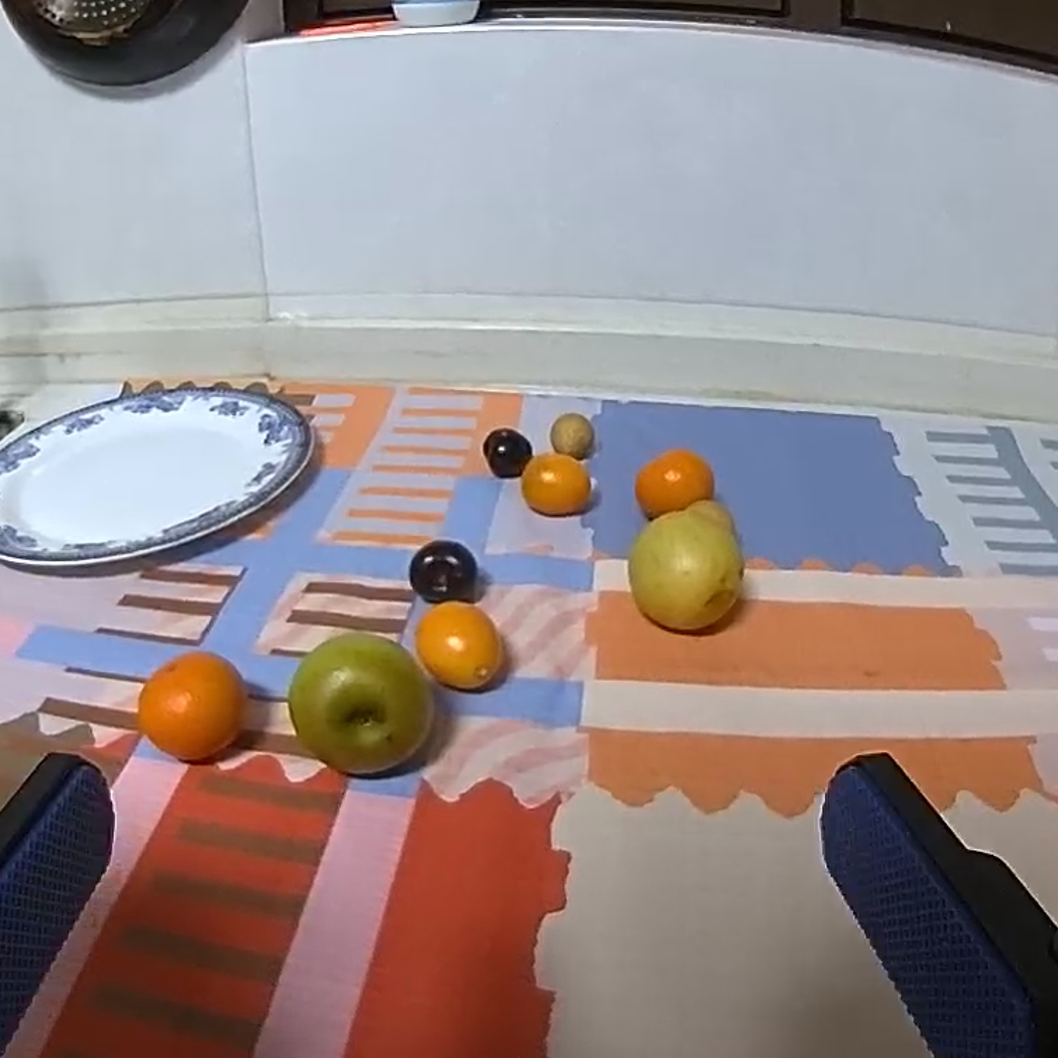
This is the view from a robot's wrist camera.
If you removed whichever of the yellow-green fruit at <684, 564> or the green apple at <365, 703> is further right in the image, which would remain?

the green apple

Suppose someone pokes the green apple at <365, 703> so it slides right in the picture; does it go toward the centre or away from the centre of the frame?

toward the centre

